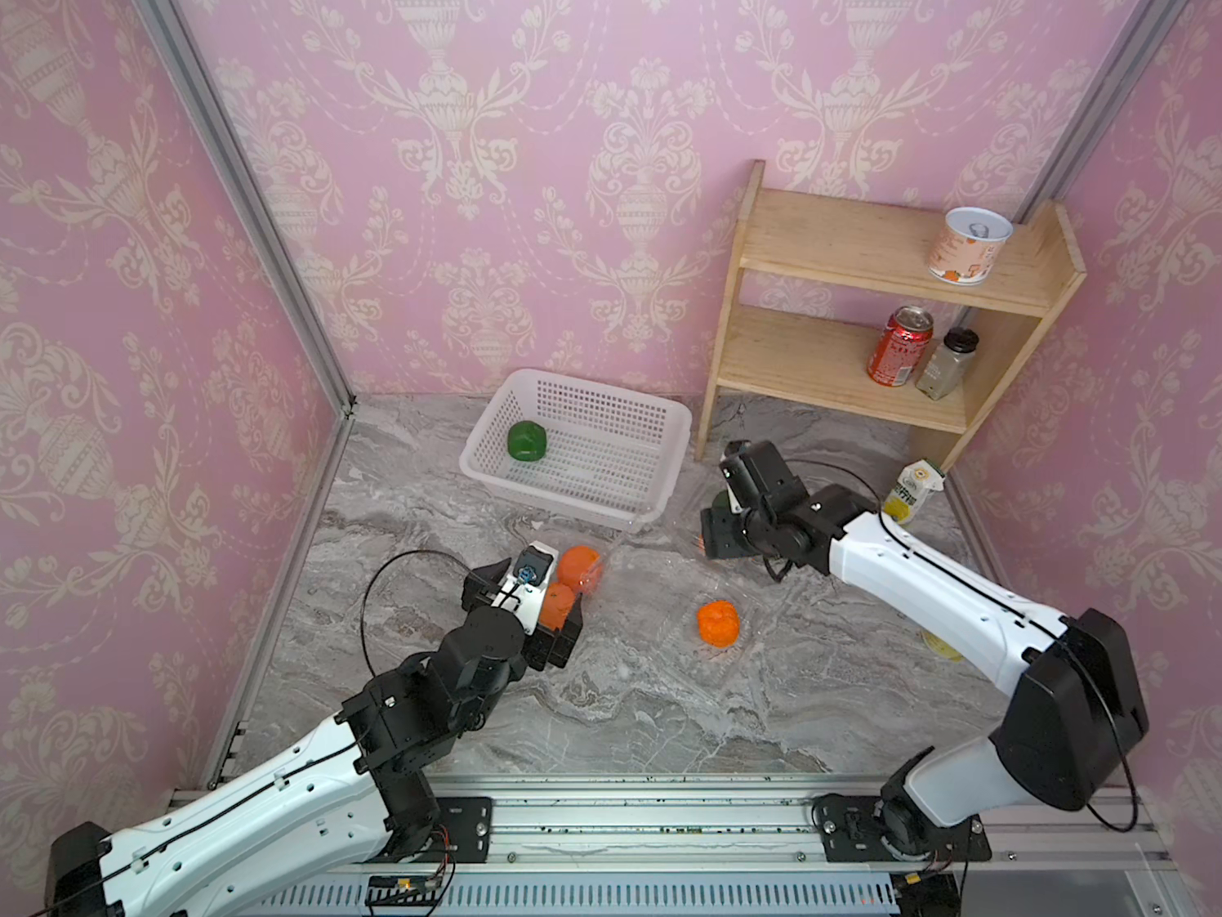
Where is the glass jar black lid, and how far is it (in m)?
(943, 379), 0.898 m
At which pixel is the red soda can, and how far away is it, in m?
(897, 351), 0.885 m
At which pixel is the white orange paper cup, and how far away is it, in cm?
(967, 252), 72.4 cm
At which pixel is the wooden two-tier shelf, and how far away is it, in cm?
(882, 252), 80.2 cm
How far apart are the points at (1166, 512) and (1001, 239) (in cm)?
39.2
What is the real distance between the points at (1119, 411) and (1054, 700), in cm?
60.3
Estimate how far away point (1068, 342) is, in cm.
89.9
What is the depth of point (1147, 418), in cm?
77.0
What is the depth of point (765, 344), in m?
1.017
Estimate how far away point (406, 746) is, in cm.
51.3
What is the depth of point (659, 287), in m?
1.065
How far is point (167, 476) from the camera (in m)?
0.779
